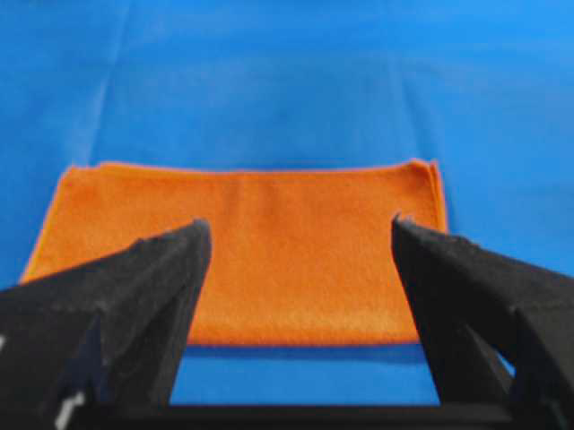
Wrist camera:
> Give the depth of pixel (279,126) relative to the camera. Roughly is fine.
Somewhere near 48cm.
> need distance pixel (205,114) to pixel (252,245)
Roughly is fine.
About 15cm apart.
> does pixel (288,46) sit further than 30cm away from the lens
yes
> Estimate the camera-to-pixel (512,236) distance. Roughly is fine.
Somewhere near 40cm.
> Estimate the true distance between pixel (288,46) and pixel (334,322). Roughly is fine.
30cm or so.
